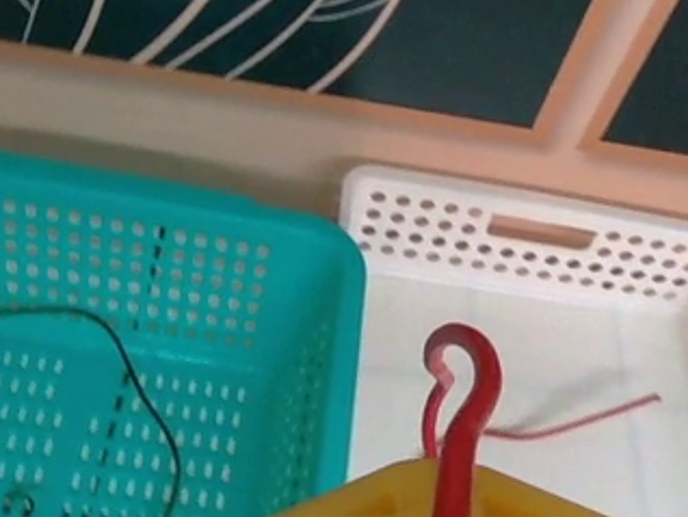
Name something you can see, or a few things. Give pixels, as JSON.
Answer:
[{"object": "thin black wire", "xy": [148, 405]}, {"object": "red cable", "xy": [485, 377]}]

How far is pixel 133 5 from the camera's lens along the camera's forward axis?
44.4 cm

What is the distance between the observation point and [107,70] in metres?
0.480

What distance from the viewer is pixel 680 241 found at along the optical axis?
1.690 ft

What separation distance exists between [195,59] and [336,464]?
0.234 m

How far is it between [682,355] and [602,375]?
0.198 ft

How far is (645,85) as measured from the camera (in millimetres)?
465

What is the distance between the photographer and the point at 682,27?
0.431 m

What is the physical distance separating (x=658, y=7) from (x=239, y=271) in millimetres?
259

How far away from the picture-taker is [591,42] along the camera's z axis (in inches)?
17.47

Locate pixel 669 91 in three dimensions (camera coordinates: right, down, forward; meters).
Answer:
(0.186, -0.095, 0.467)

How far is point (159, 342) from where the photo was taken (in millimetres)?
490

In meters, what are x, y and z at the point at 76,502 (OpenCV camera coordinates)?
(-0.130, 0.119, 0.442)

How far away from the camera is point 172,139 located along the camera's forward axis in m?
0.520

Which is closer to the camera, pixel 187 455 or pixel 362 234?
pixel 187 455

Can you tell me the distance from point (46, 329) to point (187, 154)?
129 mm

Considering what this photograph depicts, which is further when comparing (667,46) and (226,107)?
(226,107)
